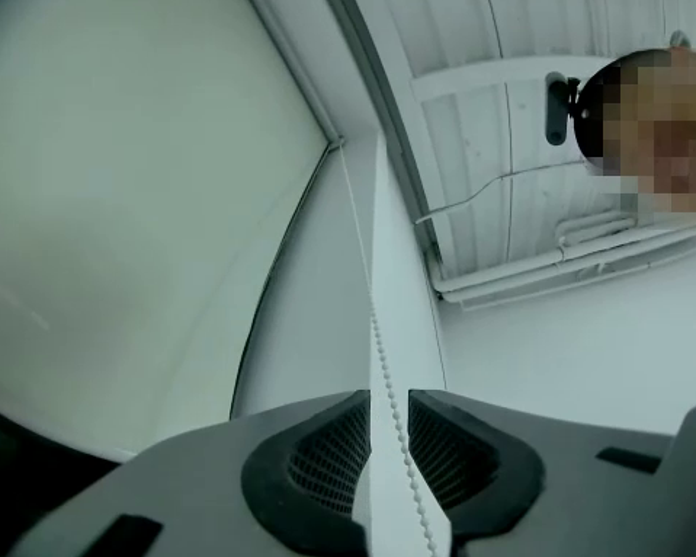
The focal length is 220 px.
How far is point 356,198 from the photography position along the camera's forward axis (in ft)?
1.582

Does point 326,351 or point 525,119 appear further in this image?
point 525,119

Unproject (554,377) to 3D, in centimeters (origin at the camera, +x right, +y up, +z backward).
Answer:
(146.0, -73.3, -107.3)

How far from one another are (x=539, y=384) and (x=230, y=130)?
80.90 inches

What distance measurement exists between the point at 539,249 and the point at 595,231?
1.732 feet

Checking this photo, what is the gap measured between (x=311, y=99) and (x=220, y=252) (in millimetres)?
769

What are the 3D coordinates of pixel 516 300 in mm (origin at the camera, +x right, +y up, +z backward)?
(1432, -186, -1534)

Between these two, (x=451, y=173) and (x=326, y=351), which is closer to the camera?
(x=326, y=351)

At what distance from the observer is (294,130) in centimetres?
64.3

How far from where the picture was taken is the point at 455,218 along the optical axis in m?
1.498

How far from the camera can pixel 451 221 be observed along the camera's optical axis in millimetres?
1528

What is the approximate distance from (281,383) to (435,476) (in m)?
0.243

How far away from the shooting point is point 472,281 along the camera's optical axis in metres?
1.389

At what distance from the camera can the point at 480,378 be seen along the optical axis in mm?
1354

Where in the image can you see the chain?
(388, 387)

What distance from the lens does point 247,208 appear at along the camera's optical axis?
42.4 centimetres

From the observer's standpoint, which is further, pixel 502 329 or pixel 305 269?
pixel 502 329

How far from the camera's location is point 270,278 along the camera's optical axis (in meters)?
0.445
